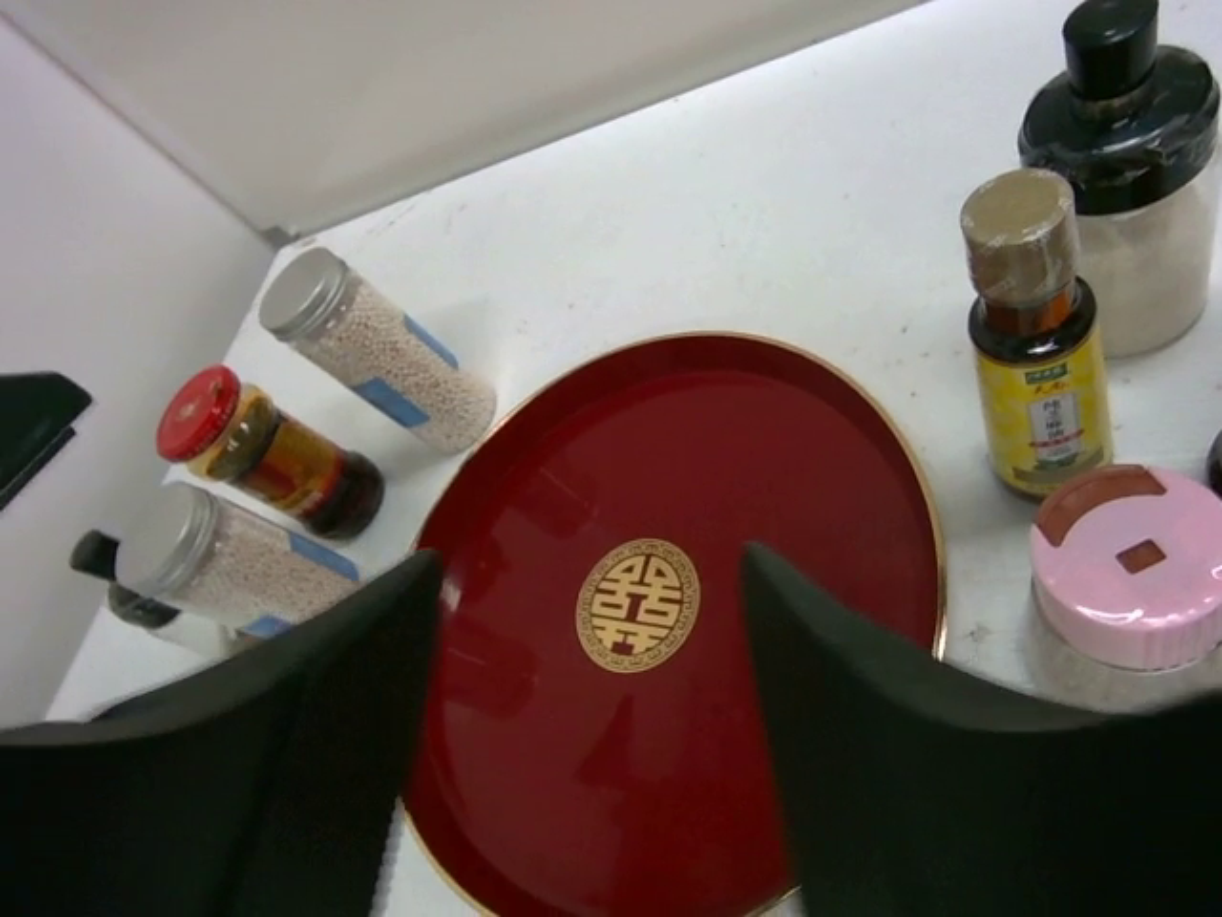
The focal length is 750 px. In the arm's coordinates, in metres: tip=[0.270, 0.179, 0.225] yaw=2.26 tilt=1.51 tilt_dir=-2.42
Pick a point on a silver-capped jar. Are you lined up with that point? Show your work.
Silver-capped jar: pixel (319, 306)
Spot straight below the gripper: (869, 774)
Error right in the image ≈ -0.209 m
Error up in the image ≈ 0.241 m
Image right, in the arm's axes = (cos(yaw), sin(yaw)) = (cos(2.26), sin(2.26)) = (-0.636, 0.772)
Image up, in the arm's axes = (-sin(yaw), cos(yaw)) = (-0.772, -0.636)
Move = error right × image right + error up × image up = -0.209 × (-0.636, 0.772) + 0.241 × (-0.772, -0.636) = (-0.053, -0.315) m
New position = tip + move = (0.270, 0.179) + (-0.053, -0.315) = (0.217, -0.136) m
Distance to move = √((-0.053)² + (-0.315)²) = 0.319 m
Lined up (within 0.02 m)? 0.319 ≥ 0.02, so no
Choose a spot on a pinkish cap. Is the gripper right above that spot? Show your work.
Pinkish cap: pixel (1127, 543)
Spot straight below the gripper: (869, 774)
Error right in the image ≈ 0.099 m
Error up in the image ≈ 0.022 m
Image right, in the arm's axes = (cos(yaw), sin(yaw)) = (cos(2.26), sin(2.26)) = (-0.636, 0.772)
Image up, in the arm's axes = (-sin(yaw), cos(yaw)) = (-0.772, -0.636)
Move = error right × image right + error up × image up = 0.099 × (-0.636, 0.772) + 0.022 × (-0.772, -0.636) = (-0.080, 0.062) m
New position = tip + move = (0.270, 0.179) + (-0.080, 0.062) = (0.190, 0.241) m
Distance to move = √((-0.080)² + 0.062²) = 0.101 m
Lined up (within 0.02 m)? 0.101 ≥ 0.02, so no
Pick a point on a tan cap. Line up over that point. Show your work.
Tan cap: pixel (1016, 220)
Spot straight below the gripper: (869, 774)
Error right in the image ≈ 0.102 m
Error up in the image ≈ 0.099 m
Image right, in the arm's axes = (cos(yaw), sin(yaw)) = (cos(2.26), sin(2.26)) = (-0.636, 0.772)
Image up, in the arm's axes = (-sin(yaw), cos(yaw)) = (-0.772, -0.636)
Move = error right × image right + error up × image up = 0.102 × (-0.636, 0.772) + 0.099 × (-0.772, -0.636) = (-0.141, 0.016) m
New position = tip + move = (0.270, 0.179) + (-0.141, 0.016) = (0.129, 0.195) m
Distance to move = √((-0.141)² + 0.016²) = 0.142 m
Lined up already (within 0.02 m)? 0.142 ≥ 0.02, so no
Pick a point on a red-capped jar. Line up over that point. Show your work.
Red-capped jar: pixel (222, 425)
Spot straight below the gripper: (869, 774)
Error right in the image ≈ -0.298 m
Error up in the image ≈ 0.206 m
Image right, in the arm's axes = (cos(yaw), sin(yaw)) = (cos(2.26), sin(2.26)) = (-0.636, 0.772)
Image up, in the arm's axes = (-sin(yaw), cos(yaw)) = (-0.772, -0.636)
Move = error right × image right + error up × image up = -0.298 × (-0.636, 0.772) + 0.206 × (-0.772, -0.636) = (0.030, -0.361) m
New position = tip + move = (0.270, 0.179) + (0.030, -0.361) = (0.300, -0.182) m
Distance to move = √(0.030² + (-0.361)²) = 0.362 m
Lined up already (within 0.02 m)? 0.362 ≥ 0.02, so no
